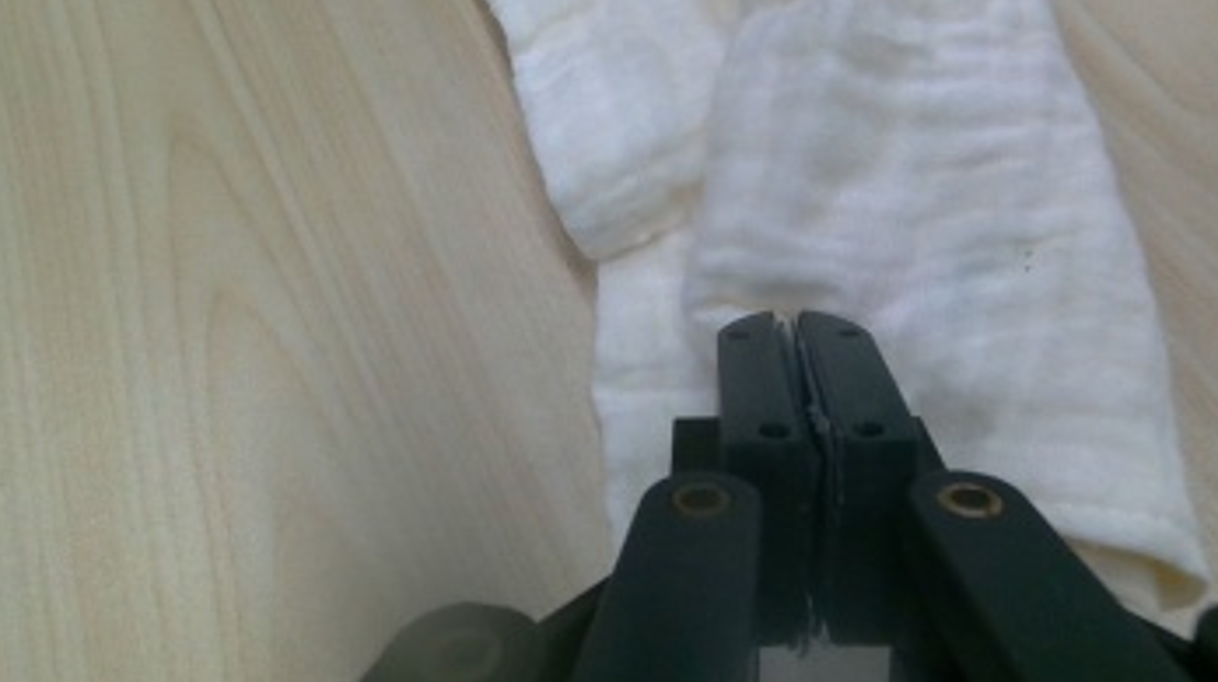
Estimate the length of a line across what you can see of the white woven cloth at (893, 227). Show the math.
Real size ≈ 7.6 cm
Opposite edges: (600, 308), (1110, 168)
Size in pixels = √((1110 - 600)² + (308 - 168)²) = 529 px
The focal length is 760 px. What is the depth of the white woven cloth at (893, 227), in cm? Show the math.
Depth = focal length × real size / size in pixels = 760 × 7.6 / 529 = 10.9 cm
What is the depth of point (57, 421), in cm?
13.0
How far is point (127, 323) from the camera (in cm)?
13.5
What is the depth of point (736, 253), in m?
0.101
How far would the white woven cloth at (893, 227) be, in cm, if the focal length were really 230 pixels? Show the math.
Depth = focal length × real size / size in pixels = 230 × 7.6 / 529 = 3.3 cm
